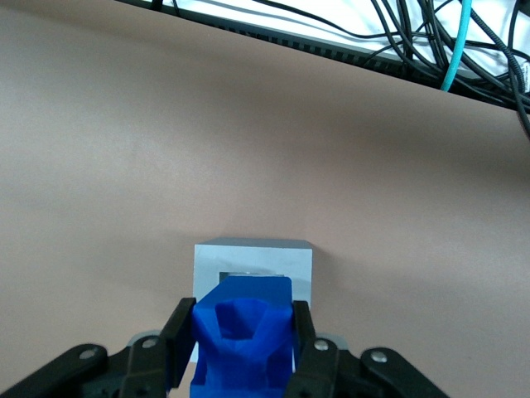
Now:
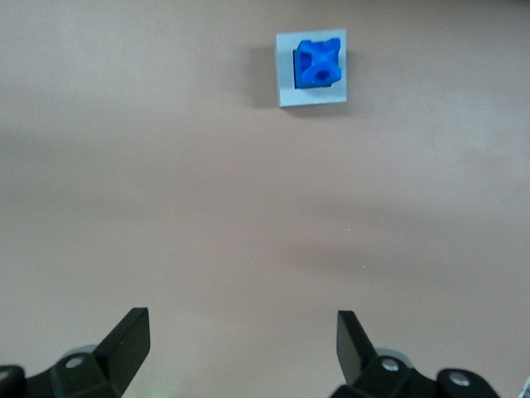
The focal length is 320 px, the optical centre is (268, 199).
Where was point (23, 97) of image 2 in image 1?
out of view
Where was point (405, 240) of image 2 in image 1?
out of view
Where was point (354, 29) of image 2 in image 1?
[343, 222]
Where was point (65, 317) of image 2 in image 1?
out of view
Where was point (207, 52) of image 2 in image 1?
[121, 237]
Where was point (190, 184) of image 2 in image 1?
out of view
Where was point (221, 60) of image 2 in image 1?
[140, 249]
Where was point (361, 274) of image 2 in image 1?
out of view
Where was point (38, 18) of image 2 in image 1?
out of view
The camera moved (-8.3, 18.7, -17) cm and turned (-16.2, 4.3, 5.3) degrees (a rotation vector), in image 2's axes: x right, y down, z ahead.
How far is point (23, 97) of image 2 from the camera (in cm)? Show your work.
In image 1: out of view, so can't triangulate
Depth by eye ≈ 49.0 cm
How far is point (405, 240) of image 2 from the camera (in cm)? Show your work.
In image 1: out of view, so can't triangulate
Depth by eye ≈ 55.5 cm
